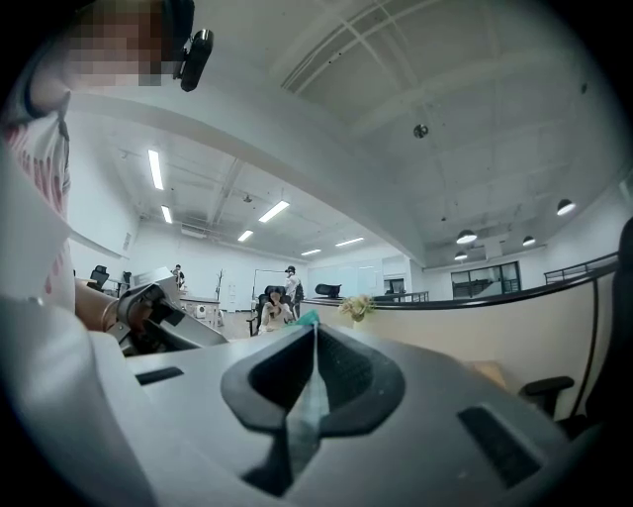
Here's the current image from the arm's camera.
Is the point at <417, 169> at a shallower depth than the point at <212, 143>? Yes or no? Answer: no
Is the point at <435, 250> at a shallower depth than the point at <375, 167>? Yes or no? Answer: no
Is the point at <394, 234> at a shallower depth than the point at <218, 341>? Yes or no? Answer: no
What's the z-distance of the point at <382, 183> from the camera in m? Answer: Its depth is about 2.82 metres.
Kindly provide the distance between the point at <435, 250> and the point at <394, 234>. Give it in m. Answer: Around 3.81 metres, point to point.
